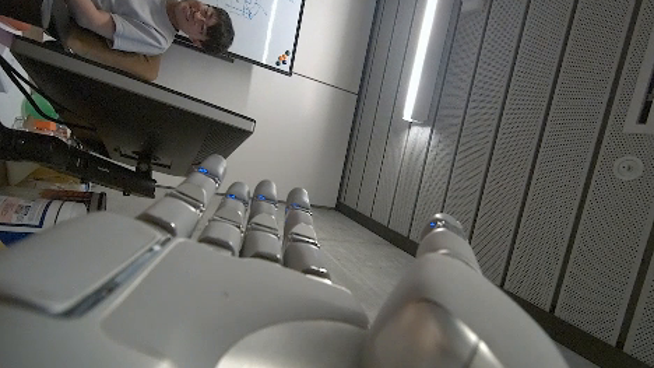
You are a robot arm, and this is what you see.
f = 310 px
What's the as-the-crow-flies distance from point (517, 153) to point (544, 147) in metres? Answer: 0.10
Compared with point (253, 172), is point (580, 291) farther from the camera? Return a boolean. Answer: False
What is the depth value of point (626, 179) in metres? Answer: 0.99
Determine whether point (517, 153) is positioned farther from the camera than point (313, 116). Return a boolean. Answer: False
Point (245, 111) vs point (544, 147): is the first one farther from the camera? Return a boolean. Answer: True
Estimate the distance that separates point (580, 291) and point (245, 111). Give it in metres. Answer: 1.92
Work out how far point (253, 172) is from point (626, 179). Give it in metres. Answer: 1.90
